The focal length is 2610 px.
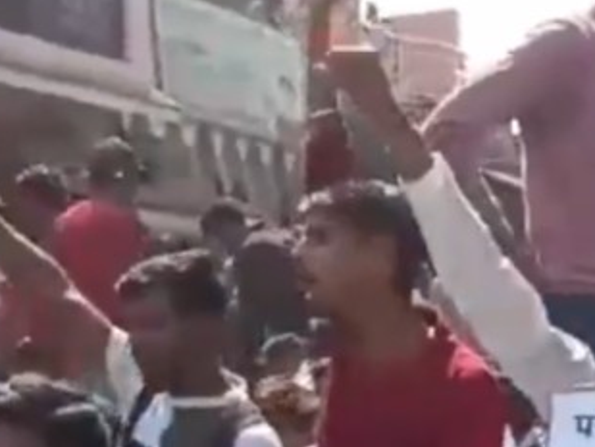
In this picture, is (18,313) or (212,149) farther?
(212,149)

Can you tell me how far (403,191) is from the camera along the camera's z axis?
435cm

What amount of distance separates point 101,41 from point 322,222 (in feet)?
64.5

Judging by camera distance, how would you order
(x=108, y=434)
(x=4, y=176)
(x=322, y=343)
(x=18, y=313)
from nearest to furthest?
(x=108, y=434), (x=322, y=343), (x=18, y=313), (x=4, y=176)

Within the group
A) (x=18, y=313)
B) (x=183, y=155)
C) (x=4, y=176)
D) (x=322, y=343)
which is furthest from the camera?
(x=183, y=155)

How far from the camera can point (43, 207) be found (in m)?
8.28

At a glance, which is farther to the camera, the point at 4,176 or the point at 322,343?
the point at 4,176

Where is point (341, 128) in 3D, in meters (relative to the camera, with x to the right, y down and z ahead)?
(0.11, -0.23, 6.29)

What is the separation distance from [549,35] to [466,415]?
1038 mm

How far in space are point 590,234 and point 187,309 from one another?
3.28ft

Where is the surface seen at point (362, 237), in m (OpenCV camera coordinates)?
(0.11, 0.02, 4.35)

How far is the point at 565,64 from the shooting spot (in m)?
5.03

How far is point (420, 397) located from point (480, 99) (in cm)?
87

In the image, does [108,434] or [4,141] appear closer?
[108,434]

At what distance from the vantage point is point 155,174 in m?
23.3

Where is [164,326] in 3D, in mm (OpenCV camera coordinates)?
(-286, 222, 5611)

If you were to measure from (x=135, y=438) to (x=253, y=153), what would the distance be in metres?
21.3

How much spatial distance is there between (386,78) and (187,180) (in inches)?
819

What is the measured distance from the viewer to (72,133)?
23.2 meters

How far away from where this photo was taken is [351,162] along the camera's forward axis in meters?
6.40

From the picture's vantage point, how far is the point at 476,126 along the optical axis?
5038mm

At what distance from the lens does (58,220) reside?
25.5 feet

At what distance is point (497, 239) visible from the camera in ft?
16.8
